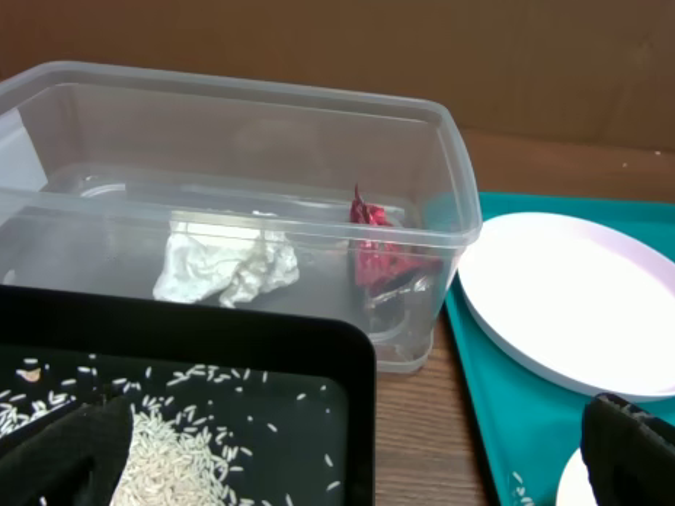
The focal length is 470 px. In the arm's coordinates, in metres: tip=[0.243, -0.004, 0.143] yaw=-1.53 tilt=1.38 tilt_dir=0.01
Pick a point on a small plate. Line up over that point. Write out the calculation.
Small plate: at (585, 304)
Spot straight below the gripper: below the image
Error right in the image: about 0.188 m
Error up in the image: about 0.198 m
Image right, in the arm's axes = (cos(yaw), sin(yaw)) = (cos(-1.53), sin(-1.53)) = (0.041, -0.999)
Image up, in the arm's axes = (-sin(yaw), cos(yaw)) = (0.999, 0.041)
Move = error right * image right + error up * image up = 0.188 * (0.041, -0.999) + 0.198 * (0.999, 0.041) = (0.206, -0.180) m
Target = tip + move = (0.243, -0.004) + (0.206, -0.180) = (0.449, -0.184) m
Length of the move = sqrt(0.206^2 + (-0.180)^2) = 0.274 m
Lined up before moving (within 0.02 m)? 0.274 >= 0.02, so no
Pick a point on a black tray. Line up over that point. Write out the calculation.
Black tray: at (6, 323)
Spot straight below the gripper: below the image
Error right in the image: about -0.186 m
Error up in the image: about 0.130 m
Image right, in the arm's axes = (cos(yaw), sin(yaw)) = (cos(-1.53), sin(-1.53)) = (0.041, -0.999)
Image up, in the arm's axes = (-sin(yaw), cos(yaw)) = (0.999, 0.041)
Move = error right * image right + error up * image up = -0.186 * (0.041, -0.999) + 0.130 * (0.999, 0.041) = (0.122, 0.191) m
Target = tip + move = (0.243, -0.004) + (0.122, 0.191) = (0.365, 0.187) m
Length of the move = sqrt(0.122^2 + 0.191^2) = 0.227 m
Lined up before moving (within 0.02 m)? 0.227 >= 0.02, so no
